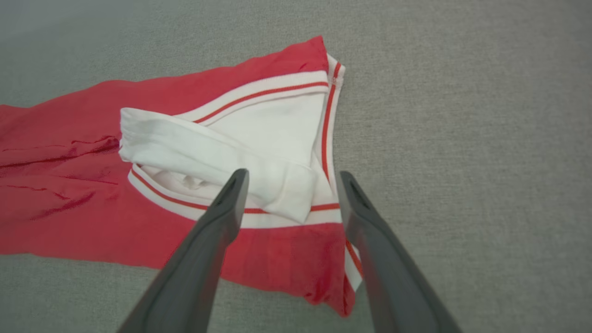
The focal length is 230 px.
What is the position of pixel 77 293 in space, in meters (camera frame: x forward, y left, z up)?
(0.171, 0.174, -0.104)

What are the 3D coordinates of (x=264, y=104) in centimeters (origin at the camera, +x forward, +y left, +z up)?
(15.7, 2.1, 4.2)

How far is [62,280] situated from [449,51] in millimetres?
367

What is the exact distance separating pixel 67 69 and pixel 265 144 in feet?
0.998

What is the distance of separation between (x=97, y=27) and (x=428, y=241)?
451 mm

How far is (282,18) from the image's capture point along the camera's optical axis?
21.9 centimetres

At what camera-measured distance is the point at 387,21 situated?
195mm

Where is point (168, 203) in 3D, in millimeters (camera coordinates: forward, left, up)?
(151, 85, -27)

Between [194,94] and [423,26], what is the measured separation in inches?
7.83

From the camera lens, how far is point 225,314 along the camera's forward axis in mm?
147

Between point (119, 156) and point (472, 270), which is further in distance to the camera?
point (119, 156)

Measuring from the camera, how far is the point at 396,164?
153 millimetres

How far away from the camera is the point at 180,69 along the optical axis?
21.7 cm

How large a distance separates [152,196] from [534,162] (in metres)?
0.253

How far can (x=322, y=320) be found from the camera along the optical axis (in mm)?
137

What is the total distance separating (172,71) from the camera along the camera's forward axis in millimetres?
218

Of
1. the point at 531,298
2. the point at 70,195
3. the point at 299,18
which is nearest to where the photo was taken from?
the point at 531,298

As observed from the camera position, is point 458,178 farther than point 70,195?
No

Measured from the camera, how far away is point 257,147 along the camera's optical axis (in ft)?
0.498

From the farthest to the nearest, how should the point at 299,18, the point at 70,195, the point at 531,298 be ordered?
the point at 299,18 > the point at 70,195 > the point at 531,298

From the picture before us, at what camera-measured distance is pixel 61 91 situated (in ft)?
0.816
